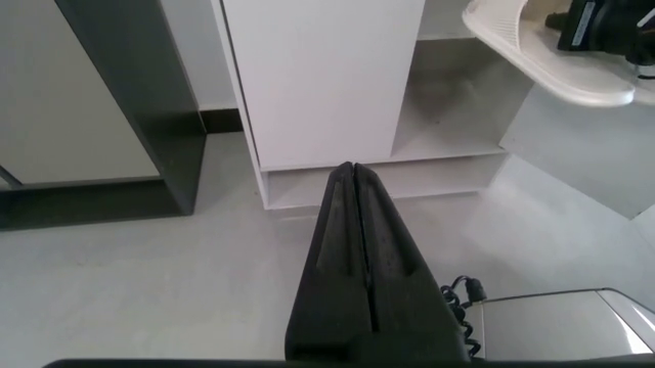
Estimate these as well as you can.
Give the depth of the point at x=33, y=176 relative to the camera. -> 49.5 centimetres
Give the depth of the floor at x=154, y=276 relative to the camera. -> 55.5 centimetres
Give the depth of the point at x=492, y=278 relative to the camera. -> 56.3 centimetres
